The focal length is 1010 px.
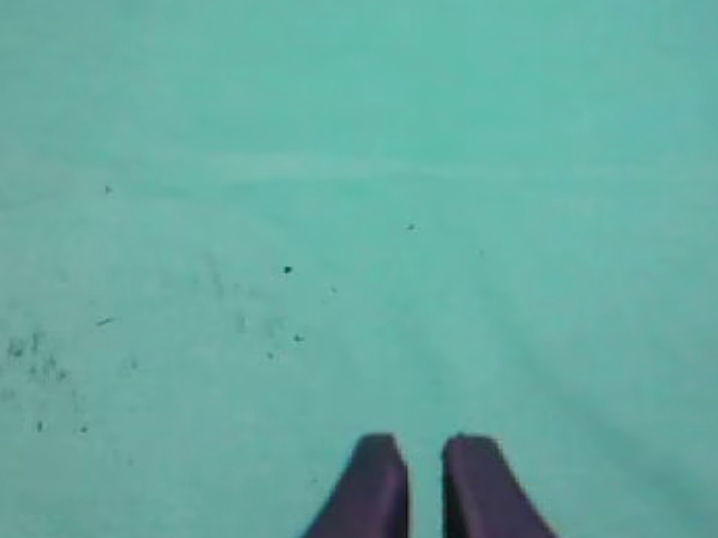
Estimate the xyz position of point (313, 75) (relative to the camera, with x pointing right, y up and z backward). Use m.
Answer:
(-0.020, 0.085, -0.444)

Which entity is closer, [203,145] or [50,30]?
[203,145]

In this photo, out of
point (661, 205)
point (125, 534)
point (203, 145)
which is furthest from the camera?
point (203, 145)

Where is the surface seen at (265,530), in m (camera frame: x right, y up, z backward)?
(-0.024, -0.067, -0.267)

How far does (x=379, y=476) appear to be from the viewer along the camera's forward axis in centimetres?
10.3

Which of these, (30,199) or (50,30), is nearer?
(30,199)

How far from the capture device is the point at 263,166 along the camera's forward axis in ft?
1.290

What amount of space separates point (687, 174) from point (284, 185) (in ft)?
0.494

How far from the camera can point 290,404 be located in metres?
0.299

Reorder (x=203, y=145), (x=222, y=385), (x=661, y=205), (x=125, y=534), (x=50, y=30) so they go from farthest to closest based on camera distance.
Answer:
(x=50, y=30), (x=203, y=145), (x=661, y=205), (x=222, y=385), (x=125, y=534)

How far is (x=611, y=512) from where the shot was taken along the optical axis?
26.2cm

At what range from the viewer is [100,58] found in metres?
0.471

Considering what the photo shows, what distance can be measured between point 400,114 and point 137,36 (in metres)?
0.148

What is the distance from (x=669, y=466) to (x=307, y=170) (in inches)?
7.13

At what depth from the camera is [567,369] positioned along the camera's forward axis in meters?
0.300

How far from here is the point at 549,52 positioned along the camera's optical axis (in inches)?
17.50

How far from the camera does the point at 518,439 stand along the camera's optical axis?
0.282 metres

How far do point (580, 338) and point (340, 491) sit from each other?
0.721ft

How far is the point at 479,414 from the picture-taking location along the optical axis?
29.0 centimetres

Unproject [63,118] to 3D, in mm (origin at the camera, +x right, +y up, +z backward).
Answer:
(-123, 63, -432)

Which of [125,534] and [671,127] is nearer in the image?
[125,534]

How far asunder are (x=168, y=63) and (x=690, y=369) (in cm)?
27.6

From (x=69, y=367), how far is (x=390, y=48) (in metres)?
0.214
